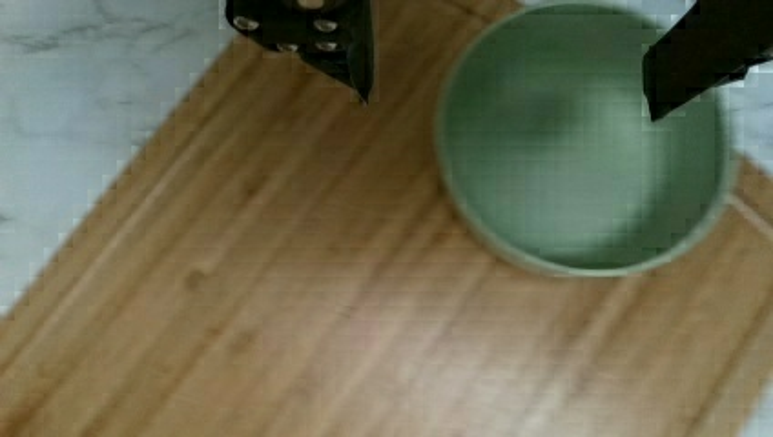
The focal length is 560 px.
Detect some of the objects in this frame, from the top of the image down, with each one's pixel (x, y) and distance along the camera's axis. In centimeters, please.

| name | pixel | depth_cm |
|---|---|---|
| green bowl | [549, 150] | 27.0 |
| wooden cutting board | [287, 255] | 27.1 |

